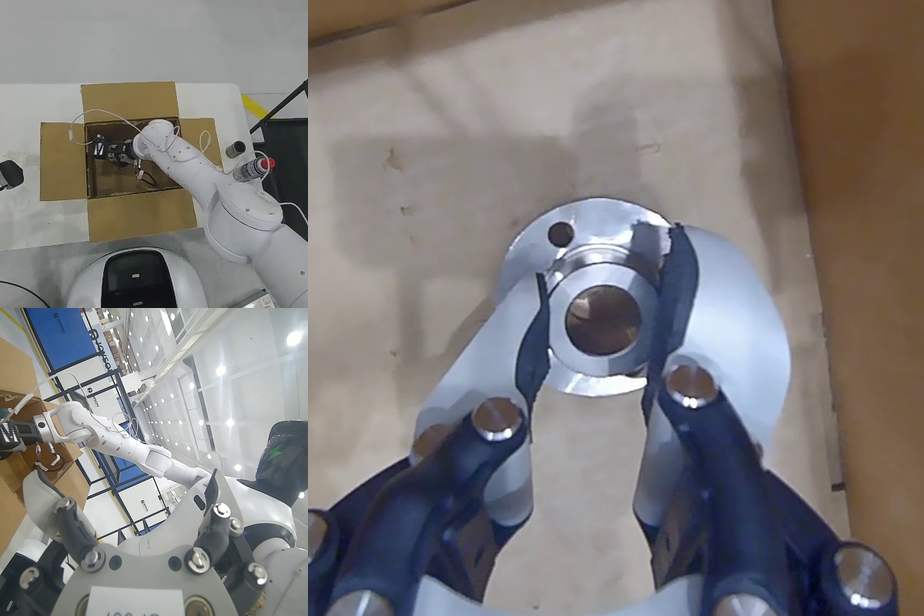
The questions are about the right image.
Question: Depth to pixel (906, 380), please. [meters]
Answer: Somewhere near 0.12 m.

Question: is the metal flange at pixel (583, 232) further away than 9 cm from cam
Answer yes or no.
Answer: Yes.

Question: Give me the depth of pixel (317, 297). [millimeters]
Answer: Its depth is about 147 mm.

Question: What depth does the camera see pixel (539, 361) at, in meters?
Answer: Approximately 0.11 m.

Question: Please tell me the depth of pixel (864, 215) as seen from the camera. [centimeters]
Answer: Close to 12 cm.

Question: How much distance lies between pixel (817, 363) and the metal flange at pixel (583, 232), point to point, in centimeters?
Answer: About 9 cm apart.

